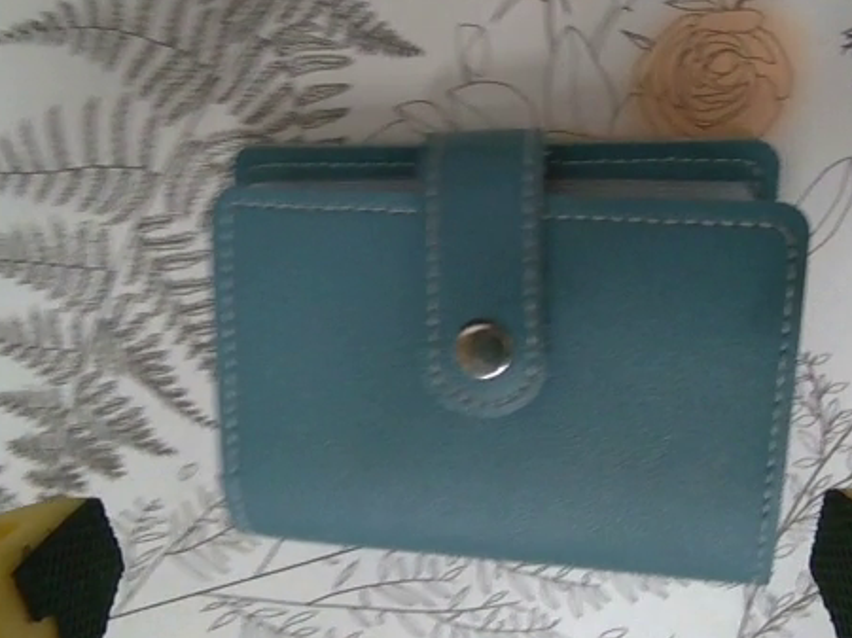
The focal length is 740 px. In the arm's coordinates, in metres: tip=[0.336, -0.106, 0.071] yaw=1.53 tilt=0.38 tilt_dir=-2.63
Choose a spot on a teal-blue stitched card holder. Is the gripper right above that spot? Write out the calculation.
Teal-blue stitched card holder: at (510, 362)
Going straight down, the gripper lands at: (508, 421)
Error right in the image ≈ 0.002 m
Error up in the image ≈ 0.012 m
Image right, in the arm's axes = (cos(yaw), sin(yaw)) = (cos(1.53), sin(1.53)) = (0.041, 0.999)
Image up, in the arm's axes = (-sin(yaw), cos(yaw)) = (-0.999, 0.041)
Move = error right · image right + error up · image up = 0.002 · (0.041, 0.999) + 0.012 · (-0.999, 0.041) = (-0.012, 0.002) m
Target = tip + move = (0.336, -0.106) + (-0.012, 0.002) = (0.324, -0.104) m
Distance to move = √((-0.012)² + 0.002²) = 0.012 m
Lined up (within 0.02 m)? 0.012 < 0.02, so yes
